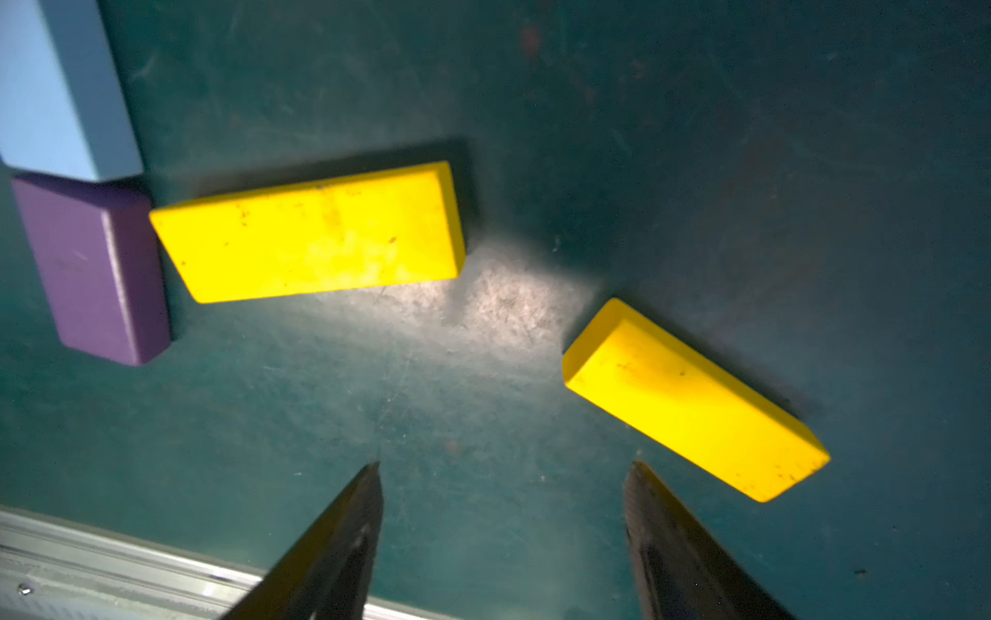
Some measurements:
Does the block at (631, 367) stretch wider than 5 centimetres?
A: No
B: Yes

A

Determine the length of the block at (631, 367).
A: 9.3 centimetres
B: 4.2 centimetres

A

